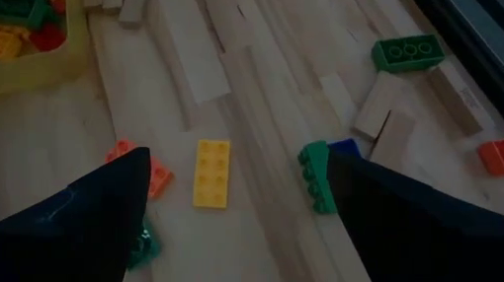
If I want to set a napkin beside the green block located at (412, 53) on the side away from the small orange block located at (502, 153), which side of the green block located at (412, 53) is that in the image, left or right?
left
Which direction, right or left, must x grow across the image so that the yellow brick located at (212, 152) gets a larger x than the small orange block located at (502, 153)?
left
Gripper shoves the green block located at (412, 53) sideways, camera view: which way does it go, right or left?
right
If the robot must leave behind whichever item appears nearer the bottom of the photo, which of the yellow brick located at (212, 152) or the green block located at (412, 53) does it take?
the green block
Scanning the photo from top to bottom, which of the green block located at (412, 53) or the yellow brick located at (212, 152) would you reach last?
the yellow brick
